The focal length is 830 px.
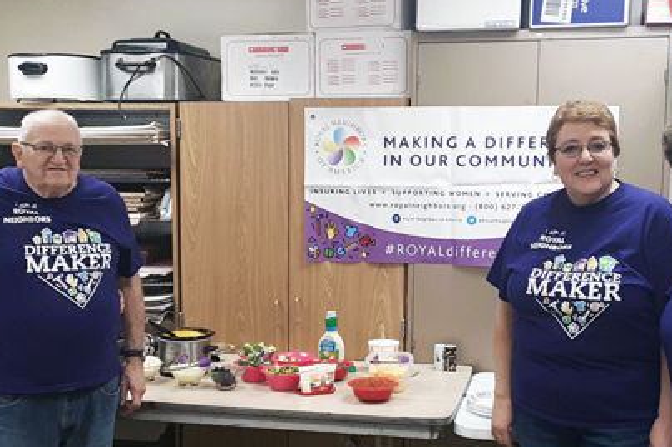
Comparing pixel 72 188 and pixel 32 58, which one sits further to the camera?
pixel 32 58

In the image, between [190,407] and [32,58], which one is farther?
[32,58]

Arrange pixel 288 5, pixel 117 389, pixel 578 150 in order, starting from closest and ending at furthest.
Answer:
pixel 578 150
pixel 117 389
pixel 288 5

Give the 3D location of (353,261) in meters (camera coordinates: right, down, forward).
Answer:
(0.07, 0.16, 3.40)

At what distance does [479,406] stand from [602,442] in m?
0.66

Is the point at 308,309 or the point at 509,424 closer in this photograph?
the point at 509,424

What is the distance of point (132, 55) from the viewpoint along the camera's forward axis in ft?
11.7

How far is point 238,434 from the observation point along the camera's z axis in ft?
11.8

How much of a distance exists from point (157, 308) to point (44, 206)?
1219 mm

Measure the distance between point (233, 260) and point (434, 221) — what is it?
2.84 feet

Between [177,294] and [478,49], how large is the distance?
63.8 inches

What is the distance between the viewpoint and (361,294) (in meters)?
3.41

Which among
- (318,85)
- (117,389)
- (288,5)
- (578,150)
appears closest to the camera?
(578,150)

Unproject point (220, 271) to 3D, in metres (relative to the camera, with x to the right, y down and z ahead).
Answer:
(-0.49, 0.21, 3.53)

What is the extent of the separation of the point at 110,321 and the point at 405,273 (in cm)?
131

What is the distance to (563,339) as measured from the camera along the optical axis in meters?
2.15

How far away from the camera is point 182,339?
325 cm

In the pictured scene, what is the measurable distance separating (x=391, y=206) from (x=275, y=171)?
51 centimetres

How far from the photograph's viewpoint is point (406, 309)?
3.39 metres

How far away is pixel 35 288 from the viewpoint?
7.73 ft

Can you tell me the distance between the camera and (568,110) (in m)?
2.20

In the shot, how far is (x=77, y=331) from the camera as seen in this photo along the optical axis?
7.85ft

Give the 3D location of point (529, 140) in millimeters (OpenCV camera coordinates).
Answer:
(733, -314, 3179)
